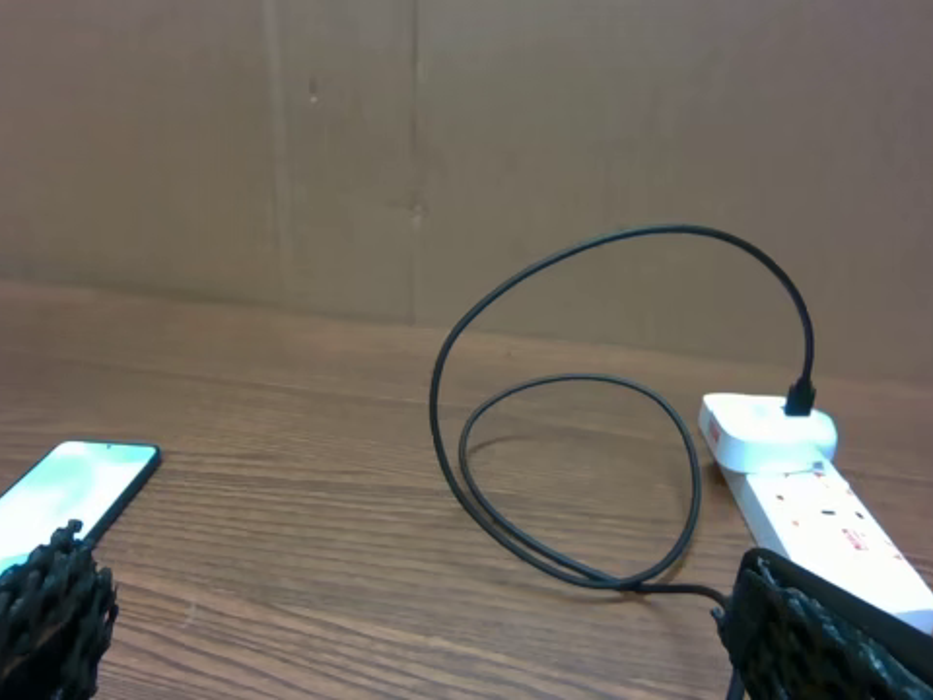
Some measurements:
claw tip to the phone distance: 0.37 metres
